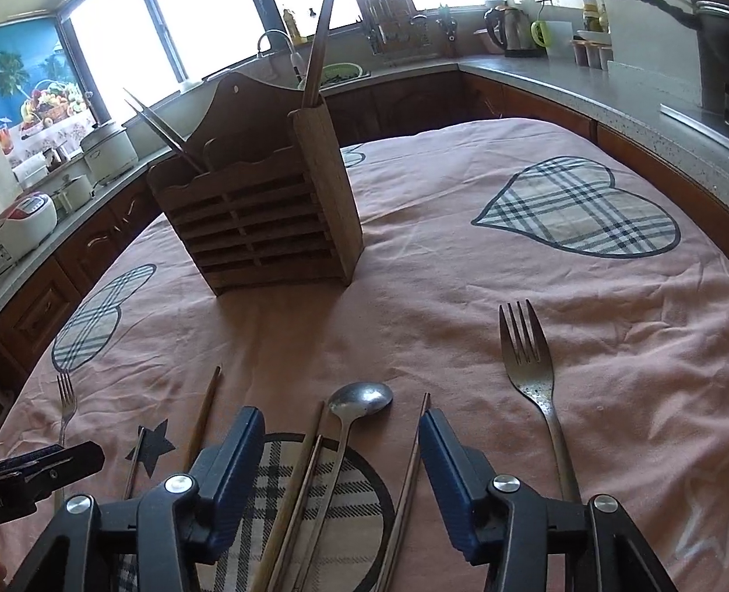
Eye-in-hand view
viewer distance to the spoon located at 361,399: 18.7 centimeters
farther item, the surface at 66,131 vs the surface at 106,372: the surface at 66,131
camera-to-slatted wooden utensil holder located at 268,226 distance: 25.9 centimeters
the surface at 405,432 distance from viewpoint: 16.8 centimeters
